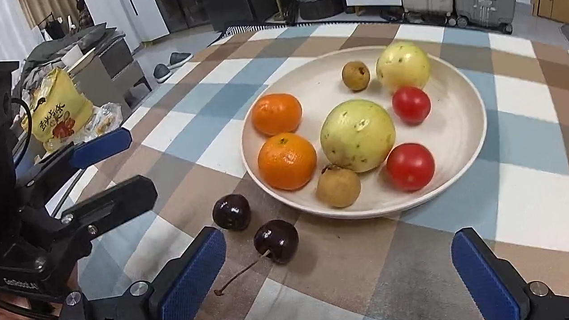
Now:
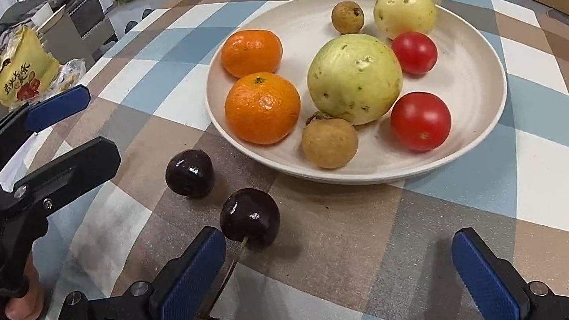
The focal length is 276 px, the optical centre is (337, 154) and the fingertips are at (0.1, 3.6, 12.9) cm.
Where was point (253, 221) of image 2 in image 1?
[276, 242]
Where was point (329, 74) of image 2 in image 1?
[334, 136]
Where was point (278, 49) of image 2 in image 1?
[298, 109]
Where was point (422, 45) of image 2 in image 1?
[417, 98]
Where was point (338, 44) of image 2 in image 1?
[340, 112]
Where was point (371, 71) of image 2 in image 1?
[366, 132]
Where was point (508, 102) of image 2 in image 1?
[491, 140]
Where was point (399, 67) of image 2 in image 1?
[394, 121]
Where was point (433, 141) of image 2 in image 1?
[419, 182]
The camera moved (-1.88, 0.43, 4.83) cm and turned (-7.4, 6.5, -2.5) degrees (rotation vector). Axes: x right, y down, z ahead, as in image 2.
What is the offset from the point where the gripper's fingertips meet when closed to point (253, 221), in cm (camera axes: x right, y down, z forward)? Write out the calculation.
Same point in image 1: (276, 242)
Lens distortion: too large to triangulate
Estimated depth: about 12.4 cm
Right of the camera: about -4.0 cm
Down from the camera: about 3.2 cm
Offset = (right, down, depth) - fingertips = (-4.0, 3.2, 12.4) - (0.1, 3.6, 12.9) = (-4.1, -0.4, -0.5) cm
Between the fingers? maybe
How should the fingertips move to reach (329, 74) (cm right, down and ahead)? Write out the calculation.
Same point in image 1: (334, 136)
Lens distortion: small
Corrected for the turn = (334, 136) rotated by (7.4, -6.5, 2.5) degrees = (304, 99)
Parallax in x = 304 - 329 = -25 px
Pixels from centre = 304 - 337 = -33 px
Depth = (focal length * move right - pixels from centre * move ahead) / parallax = (276 * (-1.88) - (-33) * 4.83) / (-25) = (-518.88 - (-159.39)) / (-25) = -359.49 / (-25) = 14.4 cm
Right of the camera: about -0.5 cm
Down from the camera: about -4.3 cm
Offset = (right, down, depth) - fingertips = (-0.5, -4.3, 14.4) - (0.1, 3.6, 12.9) = (-0.6, -7.9, 1.5) cm
Between the fingers? no
